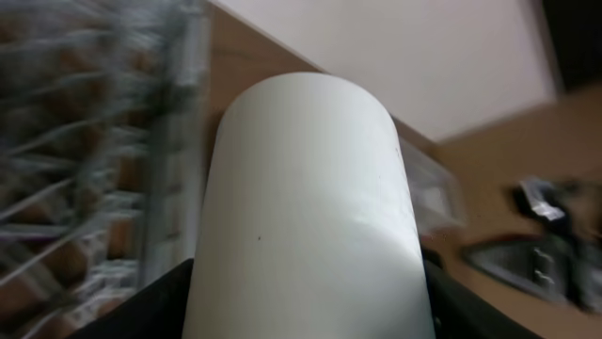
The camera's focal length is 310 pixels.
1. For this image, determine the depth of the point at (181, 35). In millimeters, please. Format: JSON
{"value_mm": 309}
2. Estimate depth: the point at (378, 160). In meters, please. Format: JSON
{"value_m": 0.087}
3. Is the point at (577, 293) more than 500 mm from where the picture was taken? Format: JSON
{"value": false}
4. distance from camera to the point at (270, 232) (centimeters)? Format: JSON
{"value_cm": 7.0}
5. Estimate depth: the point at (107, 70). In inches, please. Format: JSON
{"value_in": 12.1}
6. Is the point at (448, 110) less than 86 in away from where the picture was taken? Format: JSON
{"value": true}
